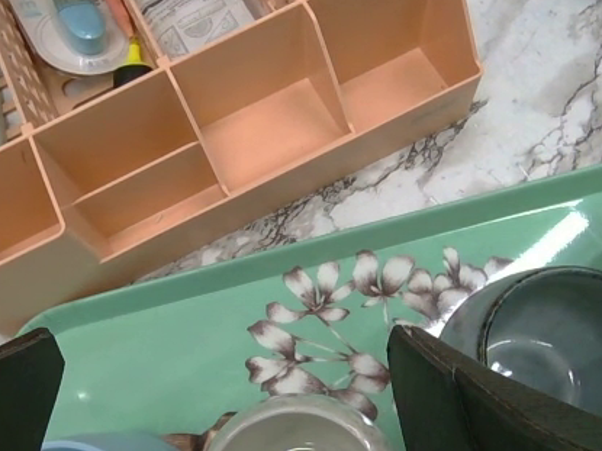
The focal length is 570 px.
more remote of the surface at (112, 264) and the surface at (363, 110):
surface at (363, 110)
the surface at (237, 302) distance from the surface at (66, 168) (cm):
12.5
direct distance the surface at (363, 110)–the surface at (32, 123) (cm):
20.2
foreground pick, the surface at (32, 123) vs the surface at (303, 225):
surface at (32, 123)
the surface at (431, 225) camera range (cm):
33.9
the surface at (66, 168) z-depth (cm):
31.8
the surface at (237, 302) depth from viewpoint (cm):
33.3
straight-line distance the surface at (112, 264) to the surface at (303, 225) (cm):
11.8
